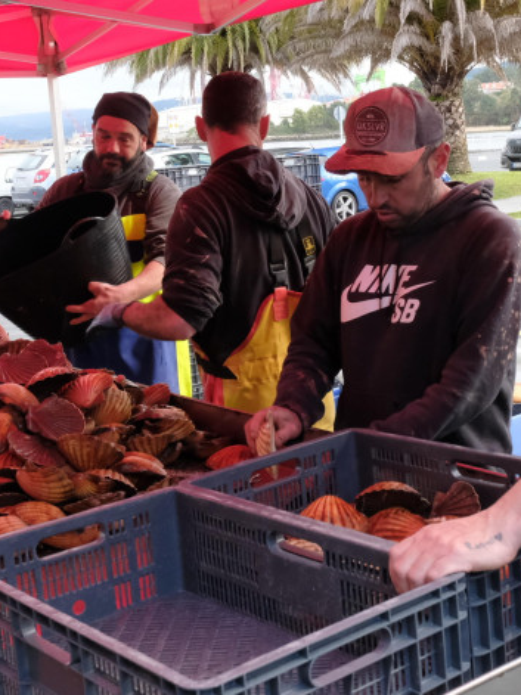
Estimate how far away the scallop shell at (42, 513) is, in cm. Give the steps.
Edges: (12, 511), (65, 514)
Real size: about 9.9 cm
Size in the image = sqrt((65 - 12)^2 + (514 - 511)^2) = 53 px
Focal length: about 1080 px
Distance = focal length * real size / size in the image = 1080 * 9.9 / 53 = 201.7 cm
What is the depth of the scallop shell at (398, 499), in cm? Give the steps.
Edges: (354, 501), (429, 501)
Real size: about 11.3 cm
Size in the image = 429 - 354 = 75 px
Distance = focal length * real size / size in the image = 1080 * 11.3 / 75 = 162.7 cm
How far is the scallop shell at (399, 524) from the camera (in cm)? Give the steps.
Edges: (369, 517), (419, 530)
Real size: about 7.5 cm
Size in the image = sqrt((419 - 369)^2 + (530 - 517)^2) = 52 px
Distance = focal length * real size / size in the image = 1080 * 7.5 / 52 = 155.8 cm
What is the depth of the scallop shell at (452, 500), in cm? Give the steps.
Edges: (431, 504), (481, 504)
Real size: about 7.4 cm
Size in the image = 481 - 431 = 50 px
Distance = focal length * real size / size in the image = 1080 * 7.4 / 50 = 159.8 cm
